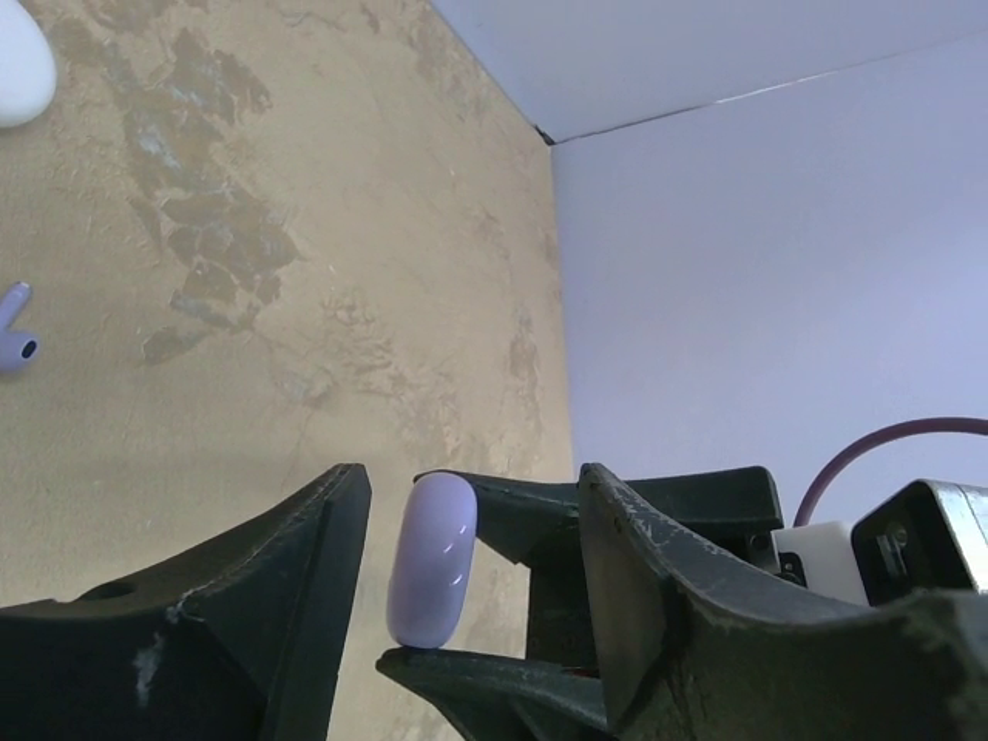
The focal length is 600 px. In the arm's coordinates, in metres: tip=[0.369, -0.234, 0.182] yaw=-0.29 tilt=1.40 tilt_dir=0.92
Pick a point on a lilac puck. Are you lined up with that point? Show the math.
Lilac puck: pixel (429, 575)
Where the gripper would land, going straight down: (56, 510)
Gap right in the image ≈ 0.006 m
Gap up in the image ≈ -0.022 m
Image right, in the arm's axes = (cos(yaw), sin(yaw)) = (cos(-0.29), sin(-0.29)) = (0.958, -0.286)
Image up, in the arm's axes = (-sin(yaw), cos(yaw)) = (0.286, 0.958)
Move = gap right * image right + gap up * image up = 0.006 * (0.958, -0.286) + (-0.022) * (0.286, 0.958) = (-0.001, -0.023) m
Goal = tip + move = (0.369, -0.234) + (-0.001, -0.023) = (0.368, -0.257) m
Length of the move = sqrt((-0.001)^2 + (-0.023)^2) = 0.023 m
Lined up (within 0.02 m)? 0.023 >= 0.02, so no
